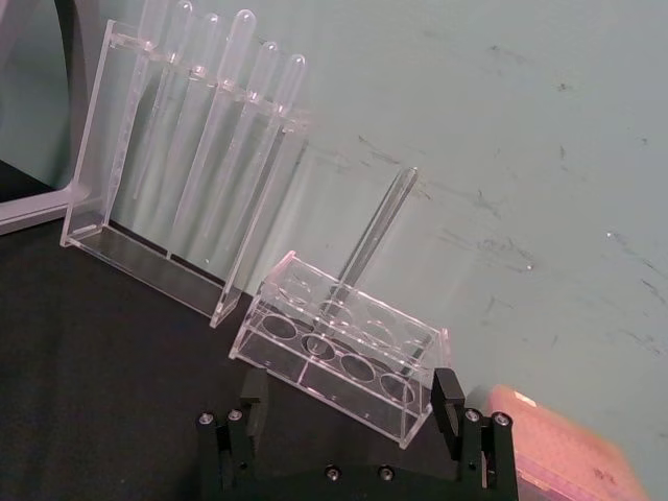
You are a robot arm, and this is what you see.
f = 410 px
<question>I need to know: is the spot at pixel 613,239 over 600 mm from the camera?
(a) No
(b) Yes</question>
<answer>(a)</answer>
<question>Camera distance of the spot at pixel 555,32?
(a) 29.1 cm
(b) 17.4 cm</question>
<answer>(a)</answer>
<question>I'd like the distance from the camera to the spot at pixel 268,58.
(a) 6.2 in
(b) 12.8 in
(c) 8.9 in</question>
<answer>(b)</answer>
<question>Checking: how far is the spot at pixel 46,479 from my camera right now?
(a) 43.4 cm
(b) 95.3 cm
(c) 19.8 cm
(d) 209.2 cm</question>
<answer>(c)</answer>
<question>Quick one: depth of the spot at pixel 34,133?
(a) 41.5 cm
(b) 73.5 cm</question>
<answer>(a)</answer>
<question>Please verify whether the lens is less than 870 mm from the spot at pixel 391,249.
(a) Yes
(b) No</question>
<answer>(a)</answer>
